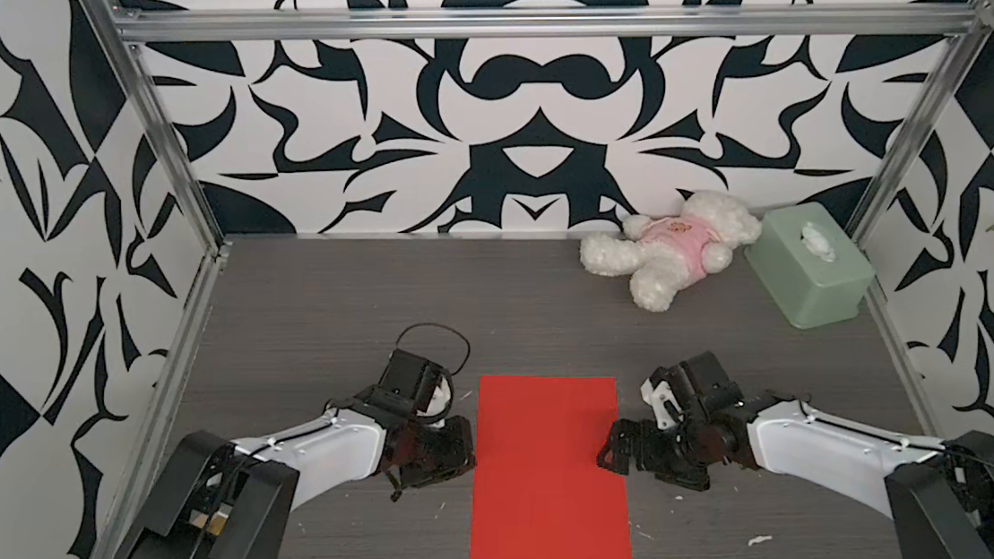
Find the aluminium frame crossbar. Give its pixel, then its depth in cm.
(943, 20), 94.5 cm
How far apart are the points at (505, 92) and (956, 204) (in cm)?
69.3
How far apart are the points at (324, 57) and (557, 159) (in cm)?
40.1
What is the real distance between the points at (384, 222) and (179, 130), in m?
0.359
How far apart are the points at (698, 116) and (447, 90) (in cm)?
39.9
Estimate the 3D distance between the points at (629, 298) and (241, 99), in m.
0.670
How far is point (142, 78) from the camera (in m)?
0.996
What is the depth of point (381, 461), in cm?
68.3
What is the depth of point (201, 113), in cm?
105.6
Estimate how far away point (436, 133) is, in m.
1.101
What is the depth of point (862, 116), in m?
1.080
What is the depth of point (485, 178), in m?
1.163
